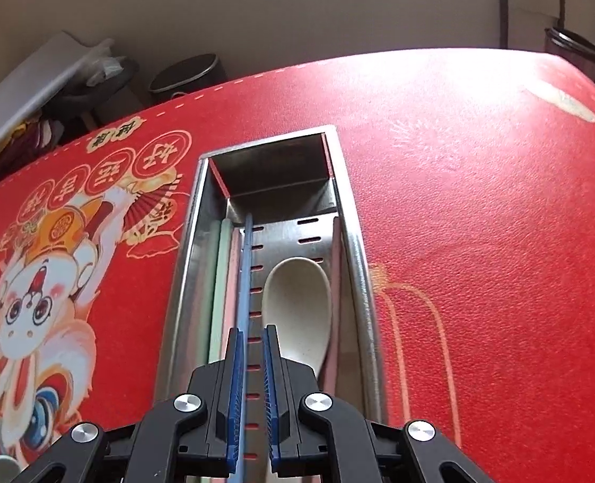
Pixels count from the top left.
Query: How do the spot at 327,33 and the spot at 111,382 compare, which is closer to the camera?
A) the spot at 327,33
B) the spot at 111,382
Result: B) the spot at 111,382
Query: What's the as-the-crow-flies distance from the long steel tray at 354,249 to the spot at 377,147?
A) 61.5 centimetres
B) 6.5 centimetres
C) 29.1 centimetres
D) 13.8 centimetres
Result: D) 13.8 centimetres
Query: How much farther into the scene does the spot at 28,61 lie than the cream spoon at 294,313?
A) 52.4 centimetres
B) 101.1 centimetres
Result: A) 52.4 centimetres
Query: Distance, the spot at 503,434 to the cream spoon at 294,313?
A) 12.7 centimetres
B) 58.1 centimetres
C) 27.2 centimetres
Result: A) 12.7 centimetres
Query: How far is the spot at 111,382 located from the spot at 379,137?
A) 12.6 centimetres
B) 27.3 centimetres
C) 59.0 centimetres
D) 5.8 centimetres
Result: B) 27.3 centimetres
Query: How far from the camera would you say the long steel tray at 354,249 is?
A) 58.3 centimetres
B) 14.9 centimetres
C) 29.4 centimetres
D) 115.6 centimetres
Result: B) 14.9 centimetres
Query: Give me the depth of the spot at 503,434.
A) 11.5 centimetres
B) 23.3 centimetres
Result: A) 11.5 centimetres
